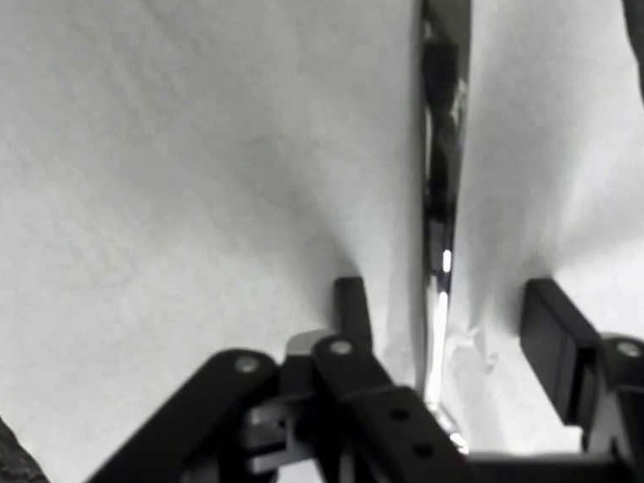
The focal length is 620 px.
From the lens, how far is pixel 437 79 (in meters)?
0.15

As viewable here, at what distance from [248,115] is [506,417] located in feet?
0.37

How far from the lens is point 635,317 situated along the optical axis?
0.17 meters

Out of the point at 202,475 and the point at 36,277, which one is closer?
the point at 202,475

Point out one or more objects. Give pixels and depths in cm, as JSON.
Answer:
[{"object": "shiny handle", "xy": [442, 146], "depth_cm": 15.4}]

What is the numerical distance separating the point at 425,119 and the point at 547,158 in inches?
1.28

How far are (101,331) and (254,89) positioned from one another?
0.08 metres

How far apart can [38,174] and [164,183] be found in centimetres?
3.2

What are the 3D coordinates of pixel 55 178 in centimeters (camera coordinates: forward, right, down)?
(16.0, -6.7, -1.6)

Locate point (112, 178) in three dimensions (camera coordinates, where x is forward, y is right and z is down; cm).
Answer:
(16.0, -5.3, -1.6)

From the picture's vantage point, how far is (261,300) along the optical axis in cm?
17.0

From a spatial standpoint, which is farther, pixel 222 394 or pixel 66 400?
pixel 66 400

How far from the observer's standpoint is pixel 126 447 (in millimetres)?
95

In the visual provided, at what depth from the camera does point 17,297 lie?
0.563 feet

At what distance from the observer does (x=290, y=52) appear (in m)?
0.15

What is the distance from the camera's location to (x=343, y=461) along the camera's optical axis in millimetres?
104

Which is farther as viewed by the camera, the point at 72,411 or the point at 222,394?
the point at 72,411

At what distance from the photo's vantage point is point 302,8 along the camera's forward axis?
0.477 ft
